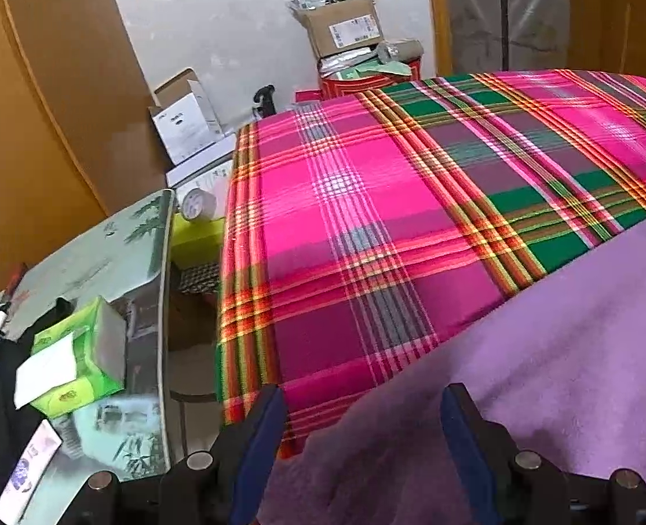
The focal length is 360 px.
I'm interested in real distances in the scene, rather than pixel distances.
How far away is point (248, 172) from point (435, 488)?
269mm

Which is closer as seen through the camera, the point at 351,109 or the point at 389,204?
the point at 389,204

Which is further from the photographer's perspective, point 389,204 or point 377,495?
point 389,204

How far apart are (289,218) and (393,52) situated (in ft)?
2.604

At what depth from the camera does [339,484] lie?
0.099 meters

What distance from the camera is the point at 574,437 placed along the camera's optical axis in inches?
3.69

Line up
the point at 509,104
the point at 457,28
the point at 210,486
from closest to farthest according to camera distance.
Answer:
1. the point at 210,486
2. the point at 509,104
3. the point at 457,28

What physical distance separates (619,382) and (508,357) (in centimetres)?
5.3

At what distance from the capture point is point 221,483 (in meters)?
0.066

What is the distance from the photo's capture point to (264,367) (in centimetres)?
16.0

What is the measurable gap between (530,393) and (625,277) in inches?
3.42

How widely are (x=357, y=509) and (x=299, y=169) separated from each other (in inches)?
9.33

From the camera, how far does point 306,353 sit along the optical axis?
6.27 inches

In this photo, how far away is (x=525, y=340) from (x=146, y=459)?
313 mm

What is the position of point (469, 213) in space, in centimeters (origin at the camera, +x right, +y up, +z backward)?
(8.6, 3.0, -19.7)

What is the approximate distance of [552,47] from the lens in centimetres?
120.9

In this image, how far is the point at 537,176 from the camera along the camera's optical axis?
0.208 meters

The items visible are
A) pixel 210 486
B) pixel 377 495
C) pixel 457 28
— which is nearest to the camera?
pixel 210 486

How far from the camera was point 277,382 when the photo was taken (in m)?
0.153

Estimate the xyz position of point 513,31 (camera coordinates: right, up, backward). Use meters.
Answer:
(0.793, 1.060, -1.165)

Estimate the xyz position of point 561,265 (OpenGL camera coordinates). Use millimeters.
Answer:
(124, 1, -156)

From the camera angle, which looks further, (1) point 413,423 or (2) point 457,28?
(2) point 457,28

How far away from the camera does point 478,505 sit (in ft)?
0.204
